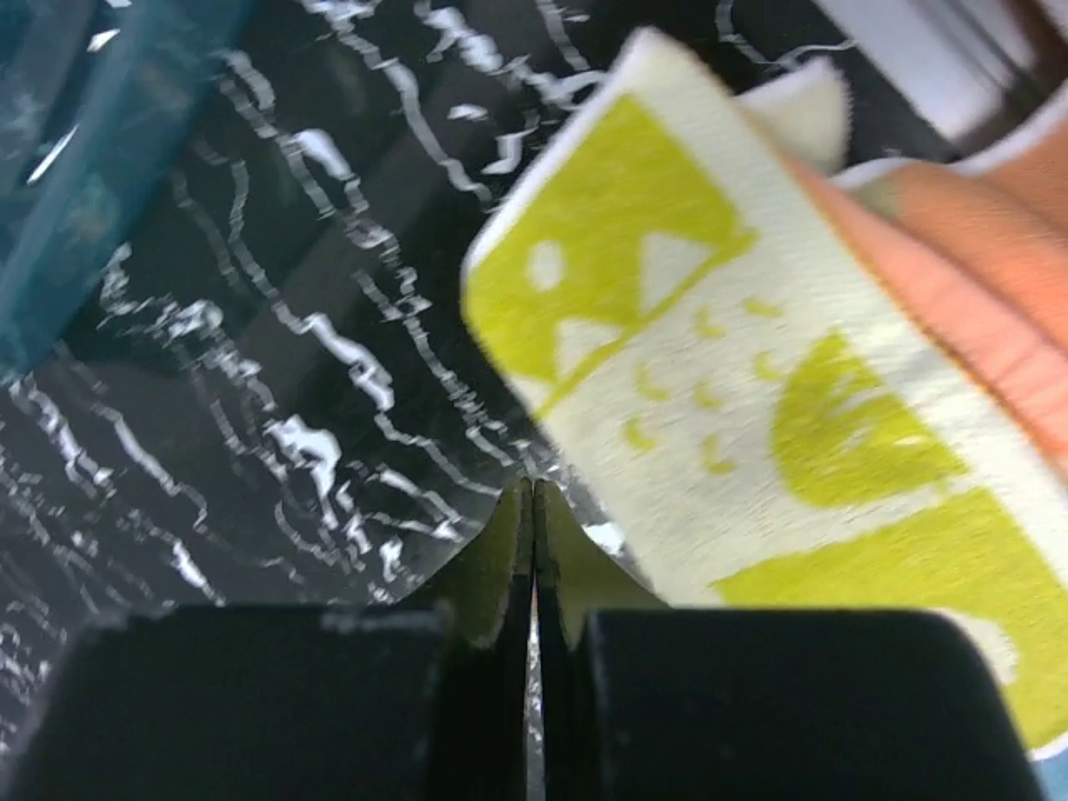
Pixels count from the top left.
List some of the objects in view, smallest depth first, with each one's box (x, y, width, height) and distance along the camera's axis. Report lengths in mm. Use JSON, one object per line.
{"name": "orange cloth", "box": [859, 162, 209, 190], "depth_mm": 155}
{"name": "yellow and white towel", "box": [464, 32, 604, 716], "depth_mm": 174}
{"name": "silver metal object", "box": [818, 0, 250, 152], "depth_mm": 180}
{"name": "blue plastic container", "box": [0, 0, 255, 384], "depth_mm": 248}

